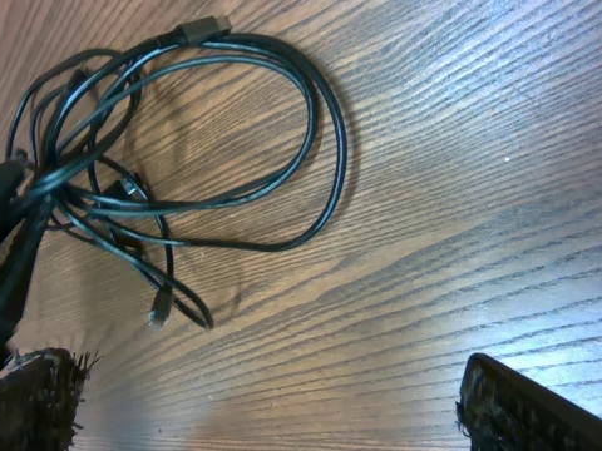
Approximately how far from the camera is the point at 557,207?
0.581ft

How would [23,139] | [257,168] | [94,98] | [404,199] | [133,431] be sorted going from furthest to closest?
[133,431]
[23,139]
[94,98]
[257,168]
[404,199]

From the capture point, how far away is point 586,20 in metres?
0.156

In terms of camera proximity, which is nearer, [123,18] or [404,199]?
[404,199]

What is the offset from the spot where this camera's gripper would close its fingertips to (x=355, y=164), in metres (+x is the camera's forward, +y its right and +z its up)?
(0.119, 0.034, 0.066)

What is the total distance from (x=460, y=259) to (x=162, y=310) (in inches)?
7.96

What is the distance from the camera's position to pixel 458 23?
0.574 feet

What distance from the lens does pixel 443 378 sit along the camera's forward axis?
0.224m

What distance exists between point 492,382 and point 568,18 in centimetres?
14.7

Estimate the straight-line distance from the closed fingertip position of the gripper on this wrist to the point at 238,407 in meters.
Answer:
0.247

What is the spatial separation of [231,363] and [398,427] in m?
0.125

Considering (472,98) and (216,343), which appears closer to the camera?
(472,98)

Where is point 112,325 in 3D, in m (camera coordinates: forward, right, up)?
(0.367, -0.175, -0.093)

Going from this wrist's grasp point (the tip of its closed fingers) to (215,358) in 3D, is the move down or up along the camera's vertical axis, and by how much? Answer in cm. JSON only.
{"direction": "down", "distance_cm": 6.9}

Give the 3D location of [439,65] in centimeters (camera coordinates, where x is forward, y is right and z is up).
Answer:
(18.3, 6.1, 7.1)

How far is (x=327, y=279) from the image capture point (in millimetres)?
242

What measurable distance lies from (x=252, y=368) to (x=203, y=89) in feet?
0.639

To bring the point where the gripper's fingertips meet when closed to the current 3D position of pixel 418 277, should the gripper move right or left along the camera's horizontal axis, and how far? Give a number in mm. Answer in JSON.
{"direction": "right", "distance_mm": 66}

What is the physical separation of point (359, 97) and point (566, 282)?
0.126 meters

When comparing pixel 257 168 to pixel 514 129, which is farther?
pixel 257 168

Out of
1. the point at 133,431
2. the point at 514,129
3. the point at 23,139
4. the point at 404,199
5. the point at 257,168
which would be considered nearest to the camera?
the point at 514,129

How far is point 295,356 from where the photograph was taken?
270mm

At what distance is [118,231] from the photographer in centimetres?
30.4

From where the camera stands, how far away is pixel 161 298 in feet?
0.957

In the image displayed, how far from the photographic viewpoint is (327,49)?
0.204m

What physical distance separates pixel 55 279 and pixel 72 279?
0.032 metres

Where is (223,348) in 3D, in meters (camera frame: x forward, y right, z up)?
(0.302, -0.058, -0.093)
